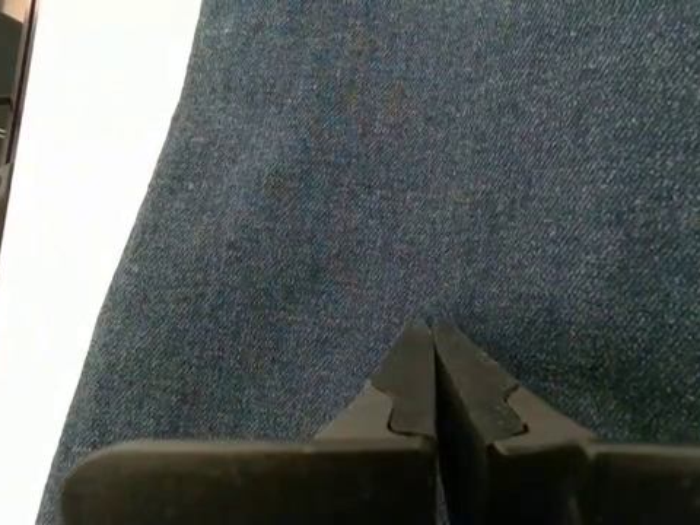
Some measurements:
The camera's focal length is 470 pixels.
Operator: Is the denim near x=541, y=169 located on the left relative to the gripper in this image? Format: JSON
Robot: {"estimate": false}
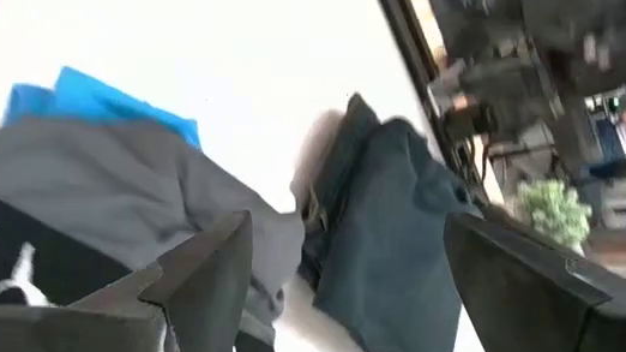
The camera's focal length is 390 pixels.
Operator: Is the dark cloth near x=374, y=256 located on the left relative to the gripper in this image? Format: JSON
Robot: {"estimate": false}
